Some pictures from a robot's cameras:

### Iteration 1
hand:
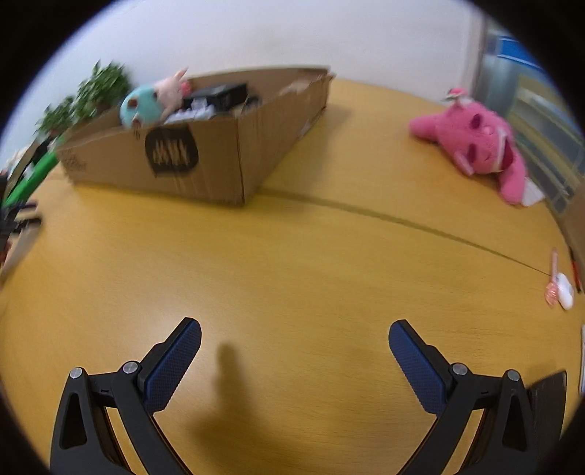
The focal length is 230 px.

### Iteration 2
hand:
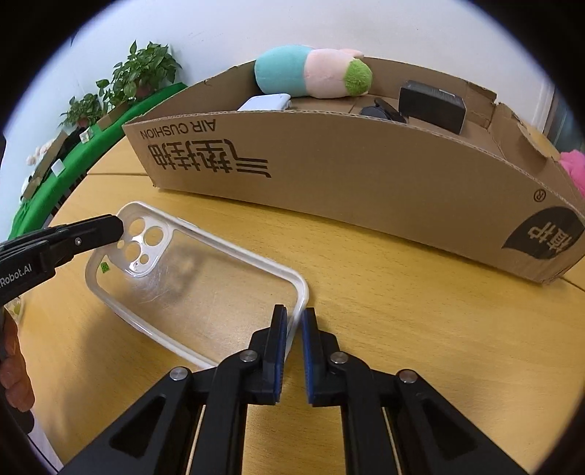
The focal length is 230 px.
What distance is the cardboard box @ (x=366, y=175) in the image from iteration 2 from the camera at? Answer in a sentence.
The cardboard box @ (x=366, y=175) in the image from iteration 2 lies at roughly 118 mm from the camera.
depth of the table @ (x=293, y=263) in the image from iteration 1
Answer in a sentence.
The distance from the camera to the table @ (x=293, y=263) in the image from iteration 1 is 158 mm.
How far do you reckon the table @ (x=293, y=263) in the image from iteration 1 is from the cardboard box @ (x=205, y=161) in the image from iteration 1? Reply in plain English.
Straight-line distance, the table @ (x=293, y=263) in the image from iteration 1 to the cardboard box @ (x=205, y=161) in the image from iteration 1: 106 mm.
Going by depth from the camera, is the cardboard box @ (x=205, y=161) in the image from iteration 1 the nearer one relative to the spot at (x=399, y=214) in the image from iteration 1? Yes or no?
yes
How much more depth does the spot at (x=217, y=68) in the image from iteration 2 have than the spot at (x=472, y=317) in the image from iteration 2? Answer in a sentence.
From the viewpoint, the spot at (x=217, y=68) in the image from iteration 2 is farther than the spot at (x=472, y=317) in the image from iteration 2 by approximately 638 mm.
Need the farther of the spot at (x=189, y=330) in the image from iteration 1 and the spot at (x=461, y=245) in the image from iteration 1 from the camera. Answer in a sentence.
Checking the spot at (x=189, y=330) in the image from iteration 1 against the spot at (x=461, y=245) in the image from iteration 1, the farther from the camera turns out to be the spot at (x=461, y=245) in the image from iteration 1.
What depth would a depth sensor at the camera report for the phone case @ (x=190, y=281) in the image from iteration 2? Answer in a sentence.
The image puts the phone case @ (x=190, y=281) in the image from iteration 2 at a depth of 153 mm.
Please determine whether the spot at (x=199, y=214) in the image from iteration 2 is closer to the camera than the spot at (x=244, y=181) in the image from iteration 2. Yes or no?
no
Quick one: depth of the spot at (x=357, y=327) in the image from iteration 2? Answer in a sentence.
The spot at (x=357, y=327) in the image from iteration 2 is at a depth of 124 mm.
